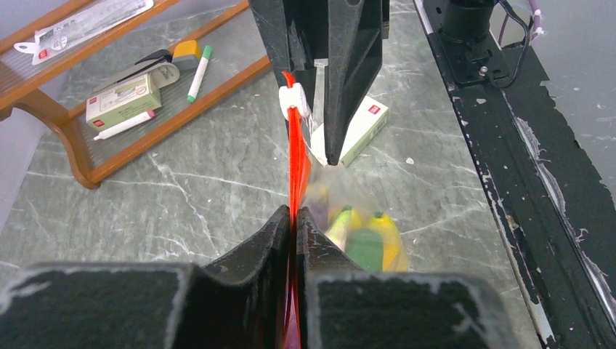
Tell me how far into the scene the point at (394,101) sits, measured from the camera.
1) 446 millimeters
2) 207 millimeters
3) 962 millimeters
1) 446 millimeters

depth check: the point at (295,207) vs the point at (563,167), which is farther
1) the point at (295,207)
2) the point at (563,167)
2) the point at (563,167)

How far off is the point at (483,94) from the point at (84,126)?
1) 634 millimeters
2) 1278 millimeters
1) 634 millimeters

